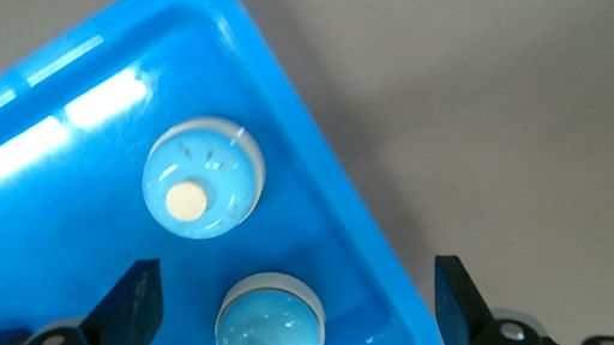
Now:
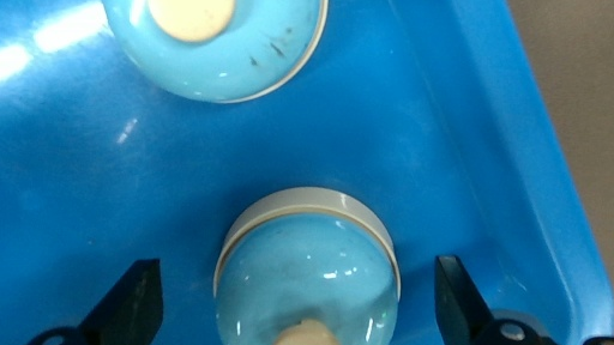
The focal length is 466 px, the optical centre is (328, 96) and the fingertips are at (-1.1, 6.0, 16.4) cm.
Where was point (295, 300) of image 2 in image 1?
[257, 341]
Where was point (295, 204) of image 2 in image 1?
[258, 284]
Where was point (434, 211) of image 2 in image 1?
[345, 281]
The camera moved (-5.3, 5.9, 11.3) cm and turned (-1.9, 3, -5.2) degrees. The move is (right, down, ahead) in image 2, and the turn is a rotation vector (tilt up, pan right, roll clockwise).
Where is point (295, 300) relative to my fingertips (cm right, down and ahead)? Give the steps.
Match in image 1: (257, 341)
Lens distortion: small
Corrected for the turn = (257, 341) rotated by (1.9, -3, 5.2) degrees = (212, 316)
Disparity in x = 212 - 295 = -83 px
Pixels from centre = 212 - 328 = -116 px
Depth = (focal length · move right - pixels from centre · move ahead) / disparity = (466 · (-5.3) - (-116) · 11.3) / (-83) = (-2469.8 - (-1310.8)) / (-83) = -1159 / (-83) = 14.0 cm
Right of the camera = (x - centre x) · depth / focal length = (295 - 328) · 14.0 / 466 = -1.0 cm
Down from the camera = (y - centre y) · depth / focal length = (300 - 96) · 14.0 / 466 = 6.1 cm
Offset = (right, down, depth) - fingertips = (-1.0, 6.1, 14.0) - (-1.1, 6.0, 16.4) = (0.1, 0.1, -2.4) cm
Is that point where the fingertips would close? yes
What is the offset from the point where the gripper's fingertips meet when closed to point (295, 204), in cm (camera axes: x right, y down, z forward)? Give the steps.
Match in image 1: (258, 284)
Lens distortion: small
Corrected for the turn = (258, 284) rotated by (1.9, -3, 5.2) degrees = (218, 260)
Disparity in x = 218 - 295 = -77 px
Pixels from centre = 218 - 328 = -110 px
Depth = (focal length · move right - pixels from centre · move ahead) / disparity = (466 · (-5.3) - (-110) · 11.3) / (-77) = (-2469.8 - (-1243)) / (-77) = -1226.8 / (-77) = 15.9 cm
Right of the camera = (x - centre x) · depth / focal length = (295 - 328) · 15.9 / 466 = -1.1 cm
Down from the camera = (y - centre y) · depth / focal length = (204 - 96) · 15.9 / 466 = 3.7 cm
Offset = (right, down, depth) - fingertips = (-1.1, 3.7, 15.9) - (-1.1, 6.0, 16.4) = (0.0, -2.3, -0.5) cm
Is that point where the fingertips would close? no
